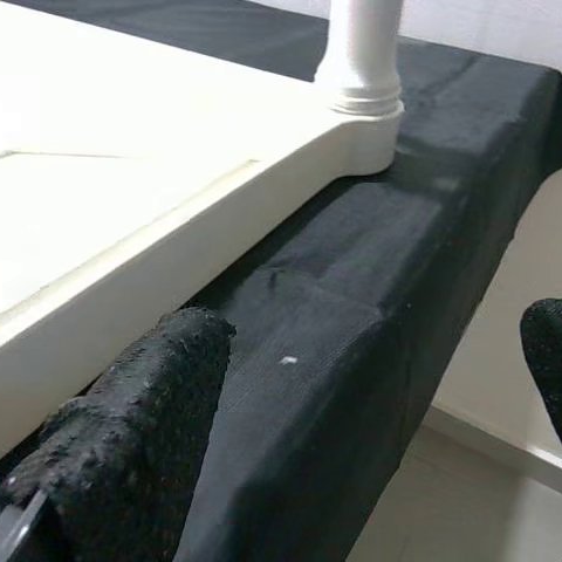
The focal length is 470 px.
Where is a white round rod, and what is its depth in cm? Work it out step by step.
Location: (358, 76)
Opposite edges: (324, 56), (395, 58)
Apparent size = √((395 - 324)² + (58 - 56)²) = 71 px
Real size ≈ 3.6 cm
Distance from the camera = focal length · real size / apparent size = 470 · 3.6 / 71 = 23.8 cm
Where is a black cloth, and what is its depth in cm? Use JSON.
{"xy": [351, 305], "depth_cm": 19.5}
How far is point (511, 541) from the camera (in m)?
0.81
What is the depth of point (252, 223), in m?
0.21
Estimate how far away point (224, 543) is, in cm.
12.5
